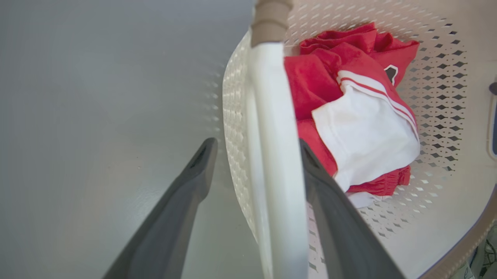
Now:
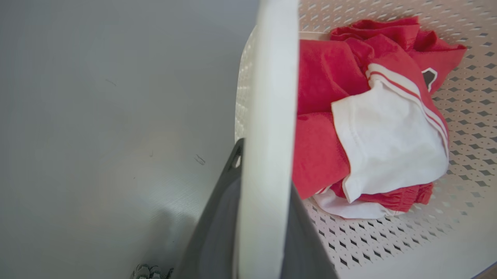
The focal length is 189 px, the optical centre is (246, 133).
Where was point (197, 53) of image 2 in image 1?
[175, 74]
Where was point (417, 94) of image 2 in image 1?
[384, 91]
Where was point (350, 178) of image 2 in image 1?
[338, 174]
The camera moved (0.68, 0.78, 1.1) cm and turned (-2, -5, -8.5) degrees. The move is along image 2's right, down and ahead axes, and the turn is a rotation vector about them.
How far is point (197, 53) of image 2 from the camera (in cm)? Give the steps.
Same point in image 1: (175, 74)
Lens distortion: small
With the camera's turn undone = (175, 74) rotated by (2, 5, 8.5) degrees = (202, 60)
Parallax in y = 60 - 53 = 7 px, too small to triangulate
Estimated depth ~ 31.5 cm
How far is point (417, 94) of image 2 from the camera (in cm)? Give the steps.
Same point in image 1: (384, 91)
Lens distortion: too large to triangulate
Estimated depth ~ 15.6 cm
